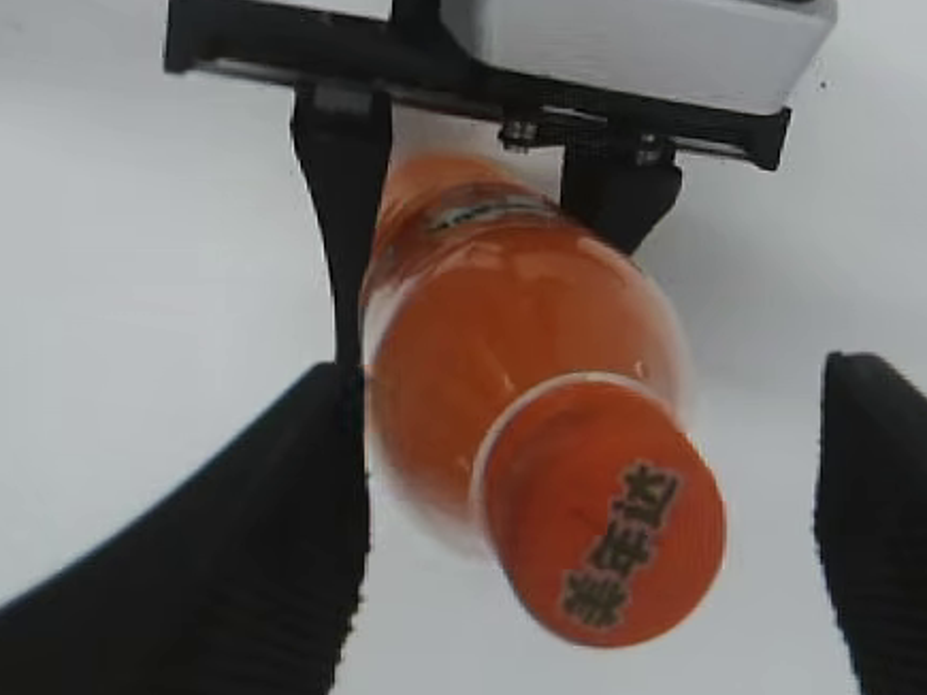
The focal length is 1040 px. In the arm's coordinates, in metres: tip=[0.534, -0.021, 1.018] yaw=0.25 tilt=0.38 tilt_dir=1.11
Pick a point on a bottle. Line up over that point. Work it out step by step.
Bottle: pixel (525, 352)
Spot straight below the gripper: (561, 391)
Error right in the image ≈ 0.000 m
Error up in the image ≈ -0.001 m
Image right, in the arm's axes = (cos(yaw), sin(yaw)) = (cos(0.25), sin(0.25)) = (0.969, 0.247)
Image up, in the arm's axes = (-sin(yaw), cos(yaw)) = (-0.247, 0.969)
Move = error right × image right + error up × image up = 0.000 × (0.969, 0.247) + (-0.001) × (-0.247, 0.969) = (0.000, -0.001) m
Target = tip + move = (0.534, -0.021) + (0.000, -0.001) = (0.534, -0.022) m
Distance to move = √(0.000² + (-0.001)²) = 0.001 m
Lined up to begin with (within 0.02 m)? 0.001 < 0.02, so yes
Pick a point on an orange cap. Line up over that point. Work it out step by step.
Orange cap: pixel (604, 512)
Spot straight below the gripper: (561, 391)
Error right in the image ≈ 0.003 m
Error up in the image ≈ -0.013 m
Image right, in the arm's axes = (cos(yaw), sin(yaw)) = (cos(0.25), sin(0.25)) = (0.969, 0.247)
Image up, in the arm's axes = (-sin(yaw), cos(yaw)) = (-0.247, 0.969)
Move = error right × image right + error up × image up = 0.003 × (0.969, 0.247) + (-0.013) × (-0.247, 0.969) = (0.006, -0.012) m
Target = tip + move = (0.534, -0.021) + (0.006, -0.012) = (0.540, -0.033) m
Distance to move = √(0.006² + (-0.012)²) = 0.013 m
Lined up to begin with (within 0.02 m)? 0.013 < 0.02, so yes
